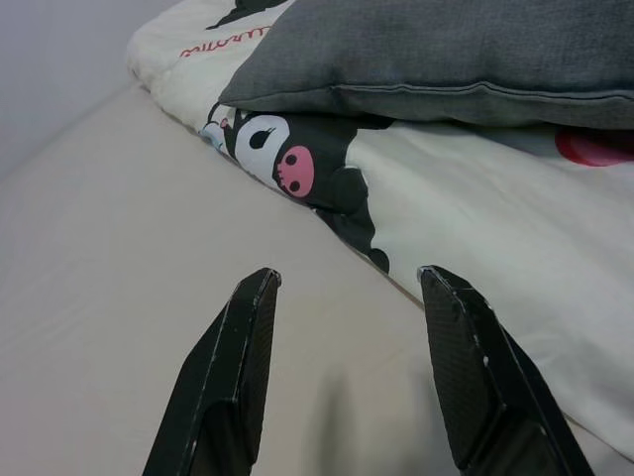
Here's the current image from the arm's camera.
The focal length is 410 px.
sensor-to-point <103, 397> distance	11.3 inches
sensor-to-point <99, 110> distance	32.4 inches
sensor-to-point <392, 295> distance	9.6 inches
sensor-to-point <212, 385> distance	2.7 inches
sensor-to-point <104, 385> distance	11.6 inches
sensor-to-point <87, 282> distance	15.7 inches
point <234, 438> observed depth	2.8 inches
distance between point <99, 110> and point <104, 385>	27.6 inches
